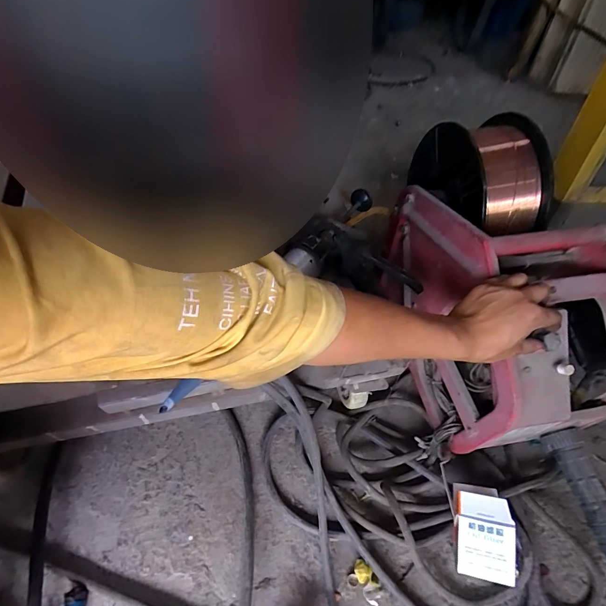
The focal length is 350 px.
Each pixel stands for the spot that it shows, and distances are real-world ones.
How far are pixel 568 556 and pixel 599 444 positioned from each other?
0.224m

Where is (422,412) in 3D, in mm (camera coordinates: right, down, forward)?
(220, 210, 653)

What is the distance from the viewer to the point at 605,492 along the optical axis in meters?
0.468

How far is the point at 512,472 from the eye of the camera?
612mm

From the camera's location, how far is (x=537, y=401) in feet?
1.512

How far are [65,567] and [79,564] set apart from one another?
0.017m

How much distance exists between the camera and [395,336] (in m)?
0.319

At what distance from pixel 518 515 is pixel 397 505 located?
0.202 meters

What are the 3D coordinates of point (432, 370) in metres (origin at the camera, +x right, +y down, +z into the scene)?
(0.232, 0.128, 0.651)

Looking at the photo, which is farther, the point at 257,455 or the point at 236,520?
the point at 257,455

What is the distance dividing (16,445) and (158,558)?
0.266 metres

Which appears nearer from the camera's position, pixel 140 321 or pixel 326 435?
pixel 140 321

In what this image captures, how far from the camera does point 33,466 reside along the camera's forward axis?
0.539 metres

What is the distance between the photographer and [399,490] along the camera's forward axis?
575mm

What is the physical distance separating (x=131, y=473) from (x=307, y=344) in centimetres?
48.1

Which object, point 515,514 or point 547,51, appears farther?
point 547,51

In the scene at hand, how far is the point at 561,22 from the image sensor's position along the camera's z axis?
1.372m

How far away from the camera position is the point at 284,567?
495mm

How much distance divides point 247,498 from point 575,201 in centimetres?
98.4

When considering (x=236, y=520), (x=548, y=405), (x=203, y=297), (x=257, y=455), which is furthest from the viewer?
(x=257, y=455)

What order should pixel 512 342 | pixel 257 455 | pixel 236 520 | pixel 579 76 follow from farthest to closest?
pixel 579 76 → pixel 257 455 → pixel 236 520 → pixel 512 342

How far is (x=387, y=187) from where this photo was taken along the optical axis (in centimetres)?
115.1

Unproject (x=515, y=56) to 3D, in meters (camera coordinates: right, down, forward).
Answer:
(0.811, -0.938, 1.542)
